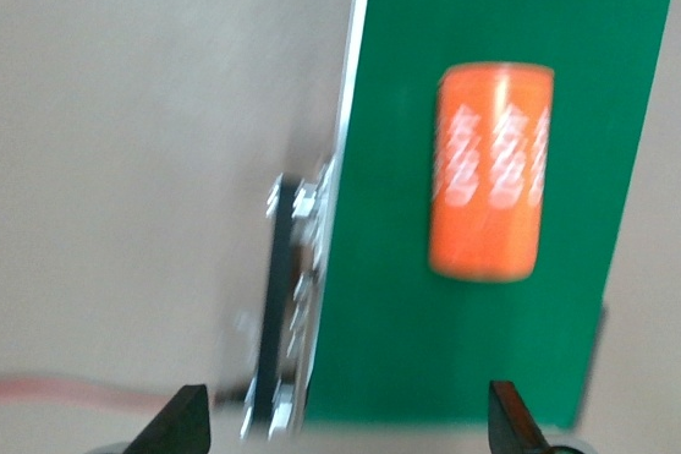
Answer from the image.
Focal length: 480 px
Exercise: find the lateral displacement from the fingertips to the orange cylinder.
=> For the fingers to line up with the orange cylinder, the hand should shift 5.8 centimetres to the right.
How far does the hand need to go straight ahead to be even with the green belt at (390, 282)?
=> Looking down the gripper's axis, the fingertips are behind the green belt by 6.3 centimetres.
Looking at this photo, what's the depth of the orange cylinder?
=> The orange cylinder lies at roughly 20.3 centimetres from the camera.
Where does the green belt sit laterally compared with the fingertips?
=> To line the gripper up with the green belt, it needs to move 1.4 centimetres to the right.
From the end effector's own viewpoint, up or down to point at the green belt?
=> To be aimed dead at the green belt, I should move in my camera view up.
